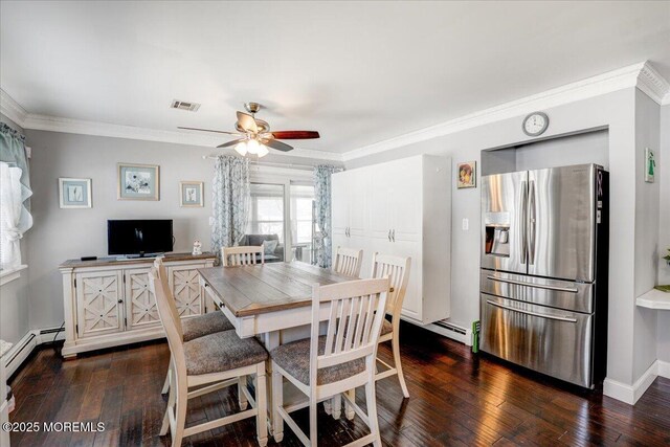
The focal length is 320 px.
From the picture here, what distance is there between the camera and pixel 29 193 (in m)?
3.18

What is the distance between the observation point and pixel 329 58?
223 cm

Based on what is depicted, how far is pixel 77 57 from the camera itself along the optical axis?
218 centimetres

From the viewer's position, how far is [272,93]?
283 centimetres

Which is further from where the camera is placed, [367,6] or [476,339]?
[476,339]

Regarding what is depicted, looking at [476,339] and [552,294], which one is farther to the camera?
[476,339]

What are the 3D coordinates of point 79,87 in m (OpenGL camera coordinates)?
(-2.12, 1.12, -2.68)

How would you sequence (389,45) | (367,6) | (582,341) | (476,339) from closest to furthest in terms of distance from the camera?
(367,6) → (389,45) → (582,341) → (476,339)

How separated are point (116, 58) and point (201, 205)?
2284 millimetres

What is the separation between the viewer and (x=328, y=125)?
383cm

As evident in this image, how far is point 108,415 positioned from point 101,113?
2.83 metres

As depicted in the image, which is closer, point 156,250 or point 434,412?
point 434,412

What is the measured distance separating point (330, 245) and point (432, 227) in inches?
81.0

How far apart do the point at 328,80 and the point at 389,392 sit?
8.38 ft

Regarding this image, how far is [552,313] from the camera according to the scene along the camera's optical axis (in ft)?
8.88

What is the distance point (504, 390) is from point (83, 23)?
3808 mm

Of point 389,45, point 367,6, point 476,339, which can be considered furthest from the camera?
point 476,339

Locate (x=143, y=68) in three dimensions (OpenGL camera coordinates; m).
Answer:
(-1.39, 1.13, -2.36)

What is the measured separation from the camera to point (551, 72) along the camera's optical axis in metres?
2.46

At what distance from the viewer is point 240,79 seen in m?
2.54

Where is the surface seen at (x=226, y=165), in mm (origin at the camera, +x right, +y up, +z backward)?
(-1449, 770, -4344)

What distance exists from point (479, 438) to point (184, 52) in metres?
3.15

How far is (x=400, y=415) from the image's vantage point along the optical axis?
7.61 ft
